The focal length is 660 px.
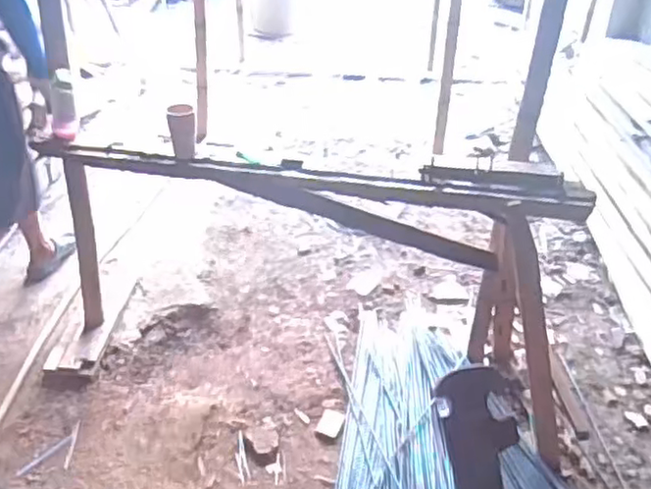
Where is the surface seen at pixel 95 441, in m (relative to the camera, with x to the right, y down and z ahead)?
(-0.716, 0.612, 2.050)

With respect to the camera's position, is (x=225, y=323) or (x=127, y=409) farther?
(x=225, y=323)

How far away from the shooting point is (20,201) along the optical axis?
7.721 ft

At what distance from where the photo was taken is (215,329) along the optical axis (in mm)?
2603

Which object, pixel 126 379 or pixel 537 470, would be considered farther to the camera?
pixel 126 379

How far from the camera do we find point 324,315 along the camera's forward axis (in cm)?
272.0

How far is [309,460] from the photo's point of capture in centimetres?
202.0

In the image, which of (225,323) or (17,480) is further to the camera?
(225,323)

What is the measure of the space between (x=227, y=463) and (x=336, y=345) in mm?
721

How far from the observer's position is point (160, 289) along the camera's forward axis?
273.2 centimetres

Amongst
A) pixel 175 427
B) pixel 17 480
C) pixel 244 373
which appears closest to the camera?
pixel 17 480

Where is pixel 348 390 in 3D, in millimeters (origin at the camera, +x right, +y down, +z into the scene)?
(82, 518, 2341)

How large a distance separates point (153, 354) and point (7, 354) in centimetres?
51.1

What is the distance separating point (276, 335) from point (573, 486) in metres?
1.18

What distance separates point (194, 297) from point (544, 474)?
147.2 cm

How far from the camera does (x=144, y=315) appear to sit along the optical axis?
2.54 meters

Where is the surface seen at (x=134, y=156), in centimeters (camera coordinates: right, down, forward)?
(-55.5, -25.5, 191.6)

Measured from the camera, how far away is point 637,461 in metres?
2.14

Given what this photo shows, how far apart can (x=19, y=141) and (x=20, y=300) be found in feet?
2.31

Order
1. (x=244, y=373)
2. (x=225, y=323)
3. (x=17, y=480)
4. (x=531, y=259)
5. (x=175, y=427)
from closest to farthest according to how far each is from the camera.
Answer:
(x=531, y=259) < (x=17, y=480) < (x=175, y=427) < (x=244, y=373) < (x=225, y=323)

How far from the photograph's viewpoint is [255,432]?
83.02 inches

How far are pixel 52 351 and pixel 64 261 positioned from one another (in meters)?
0.52

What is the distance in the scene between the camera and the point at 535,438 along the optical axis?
2.07 meters
